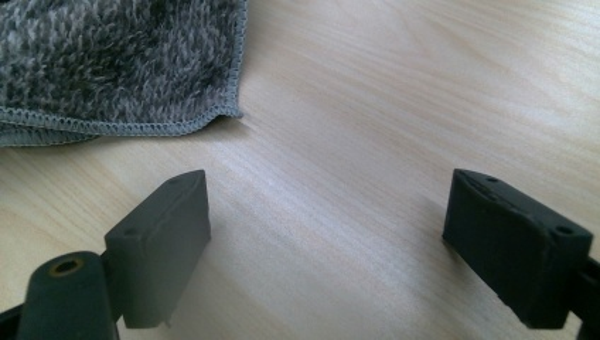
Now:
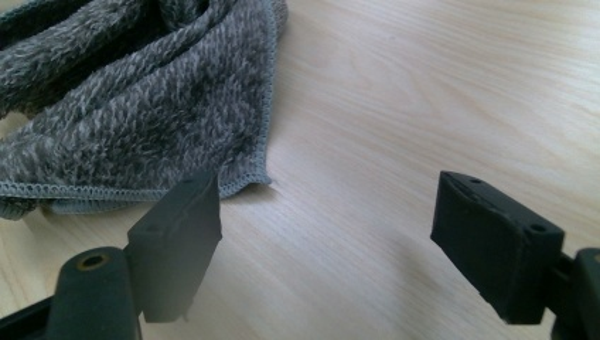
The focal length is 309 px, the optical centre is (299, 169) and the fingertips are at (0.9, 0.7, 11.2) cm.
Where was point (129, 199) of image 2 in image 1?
[77, 130]
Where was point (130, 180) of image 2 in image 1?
[78, 108]
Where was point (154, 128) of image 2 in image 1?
[107, 49]
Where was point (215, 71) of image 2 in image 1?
out of view
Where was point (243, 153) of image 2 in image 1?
[212, 87]
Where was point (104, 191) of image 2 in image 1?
[44, 117]
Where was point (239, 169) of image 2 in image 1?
[207, 102]
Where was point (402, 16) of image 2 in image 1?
out of view
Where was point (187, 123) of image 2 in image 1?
[147, 48]
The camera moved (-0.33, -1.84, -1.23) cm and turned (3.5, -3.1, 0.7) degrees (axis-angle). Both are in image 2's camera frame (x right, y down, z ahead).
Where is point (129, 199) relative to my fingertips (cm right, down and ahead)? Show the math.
Same point in image 1: (77, 130)
Lens distortion: small
Corrected for the turn = (77, 130) rotated by (-3.5, 3.1, -0.7) degrees = (102, 153)
Parallax in y = 153 − 199 = -46 px
Pixels from centre = 153 − 169 = -16 px
Depth = (focal length × move down − pixels from centre × move ahead) ÷ parallax = (309 × (-1.84) − (-16) × (-1.23)) ÷ (-46) = (-568.56 − 19.68) ÷ (-46) = -588.24 ÷ (-46) = 12.8 cm
Right of the camera = (x − centre x) × depth ÷ focal length = (129 − 299) × 12.8 ÷ 309 = -7.0 cm
Down from the camera = (y − centre y) × depth ÷ focal length = (199 − 169) × 12.8 ÷ 309 = 1.2 cm
From the fingertips = (right, down, depth) − fingertips = (-7.0, 1.2, 12.8) − (0.9, 0.7, 11.2) = (-7.9, 0.5, 1.6) cm
Between the fingers? no
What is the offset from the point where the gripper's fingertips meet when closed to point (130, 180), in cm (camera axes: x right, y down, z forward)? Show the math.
Same point in image 1: (78, 108)
Lens distortion: small
Corrected for the turn = (78, 108) rotated by (-3.5, 3.1, -0.7) degrees = (104, 132)
Parallax in y = 132 − 180 = -48 px
Pixels from centre = 132 − 169 = -37 px
Depth = (focal length × move down − pixels from centre × move ahead) ÷ parallax = (309 × (-1.84) − (-37) × (-1.23)) ÷ (-48) = (-568.56 − 45.51) ÷ (-48) = -614.07 ÷ (-48) = 12.8 cm
Right of the camera = (x − centre x) × depth ÷ focal length = (130 − 299) × 12.8 ÷ 309 = -7.0 cm
Down from the camera = (y − centre y) × depth ÷ focal length = (180 − 169) × 12.8 ÷ 309 = 0.5 cm
From the fingertips = (right, down, depth) − fingertips = (-7.0, 0.5, 12.8) − (0.9, 0.7, 11.2) = (-7.9, -0.2, 1.6) cm
Between the fingers? no
